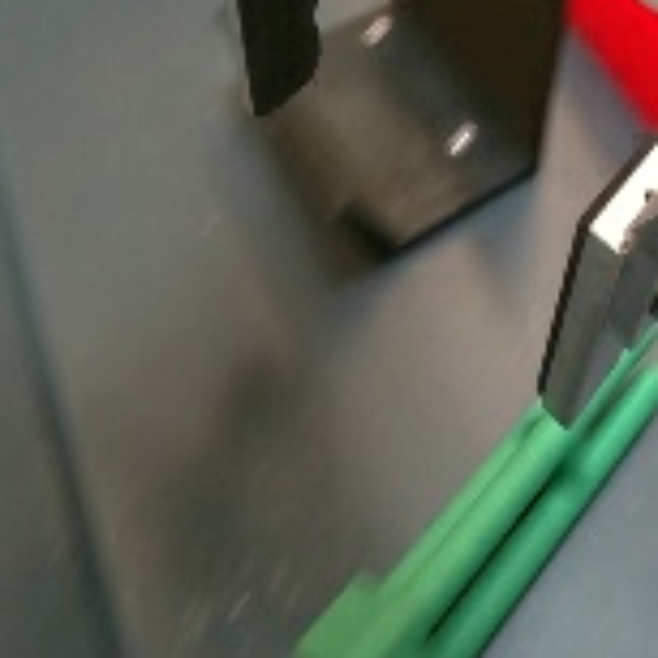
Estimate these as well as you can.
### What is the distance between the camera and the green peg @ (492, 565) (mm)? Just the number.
207

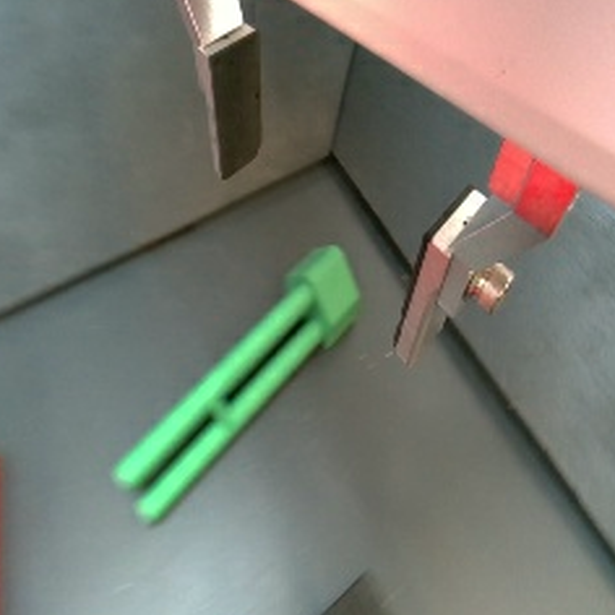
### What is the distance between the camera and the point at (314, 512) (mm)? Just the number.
213

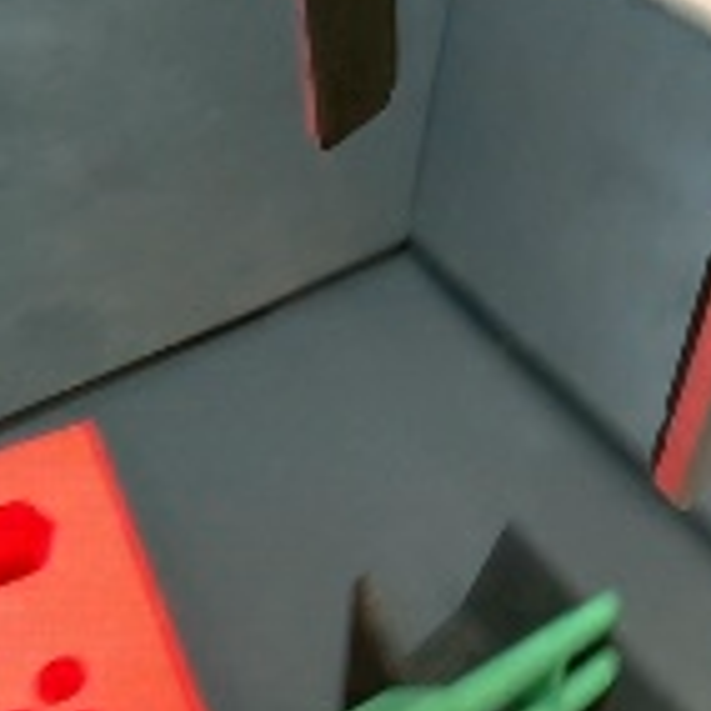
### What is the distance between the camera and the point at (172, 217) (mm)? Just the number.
479

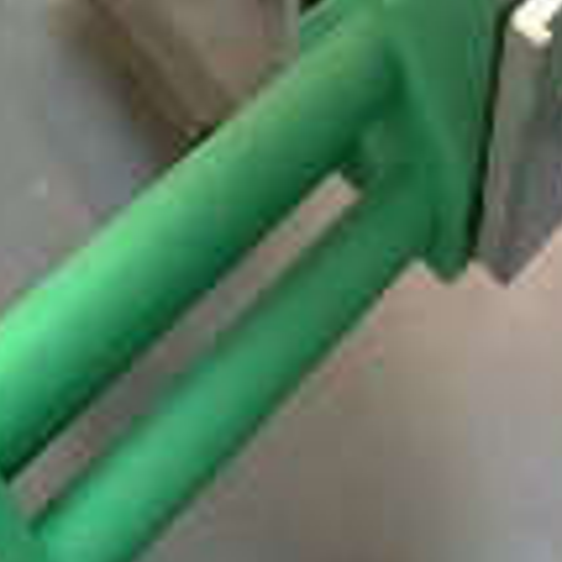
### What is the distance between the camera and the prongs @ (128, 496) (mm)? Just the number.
116

